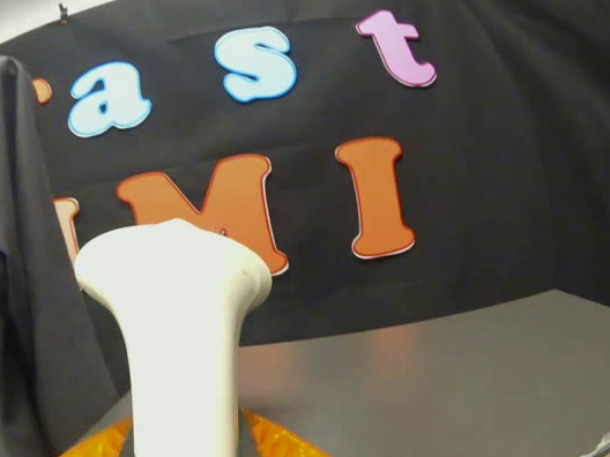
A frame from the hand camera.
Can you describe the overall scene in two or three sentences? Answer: A white object with a flared, rounded top stands in the foreground, with orange pieces at the bottom edge on either side of it. Behind it is a plain grey surface and a black cloth backdrop decorated with colourful cut-out letters.
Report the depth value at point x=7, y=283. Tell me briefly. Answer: Its depth is about 19.9cm.
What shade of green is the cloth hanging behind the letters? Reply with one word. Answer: Black
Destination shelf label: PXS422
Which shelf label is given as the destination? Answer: Shelf label PXS422
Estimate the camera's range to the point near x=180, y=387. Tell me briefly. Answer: The depth is 10.7cm.
